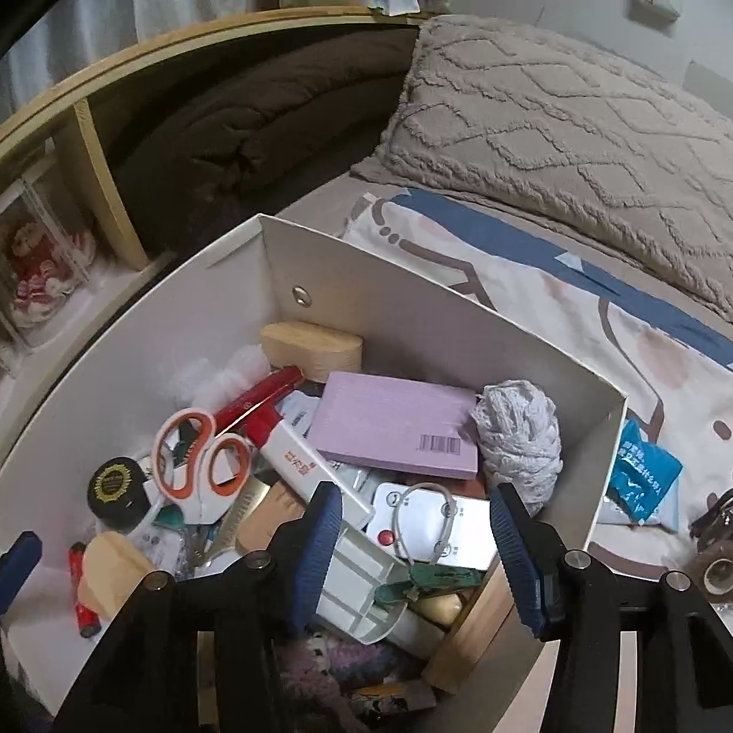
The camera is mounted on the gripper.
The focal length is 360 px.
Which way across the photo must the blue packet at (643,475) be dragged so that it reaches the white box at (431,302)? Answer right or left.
left

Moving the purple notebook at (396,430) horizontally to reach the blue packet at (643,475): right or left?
right

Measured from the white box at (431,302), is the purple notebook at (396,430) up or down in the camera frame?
down

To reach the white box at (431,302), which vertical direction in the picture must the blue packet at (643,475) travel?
up

